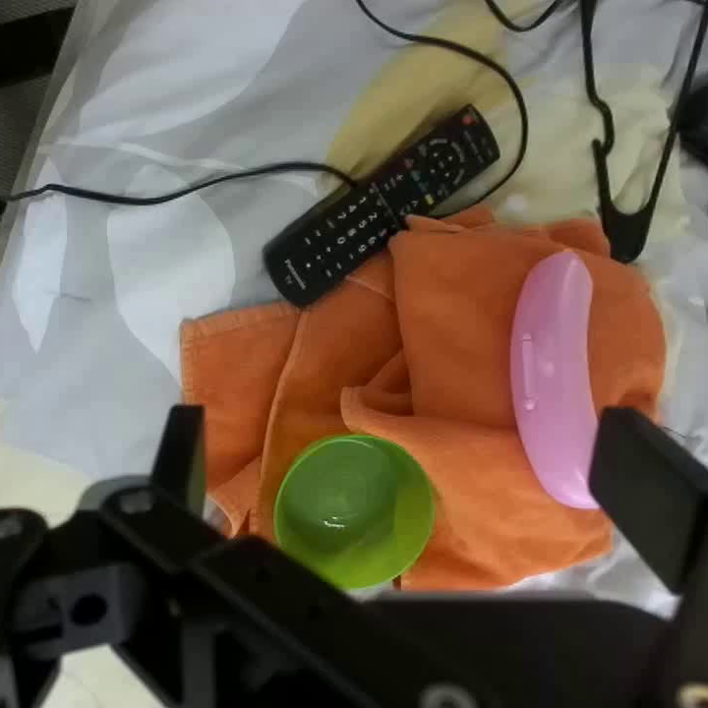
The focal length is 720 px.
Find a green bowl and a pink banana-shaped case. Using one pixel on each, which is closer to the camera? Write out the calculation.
Green bowl: pixel (355, 512), depth ~ 57.8 cm
Pink banana-shaped case: pixel (554, 379), depth ~ 47.9 cm
Comparison: 47.9 < 57.8
Answer: pink banana-shaped case
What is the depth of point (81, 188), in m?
0.512
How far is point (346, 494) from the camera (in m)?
0.572
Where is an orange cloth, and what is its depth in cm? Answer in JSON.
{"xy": [452, 324], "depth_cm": 52.2}
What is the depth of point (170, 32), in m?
0.504
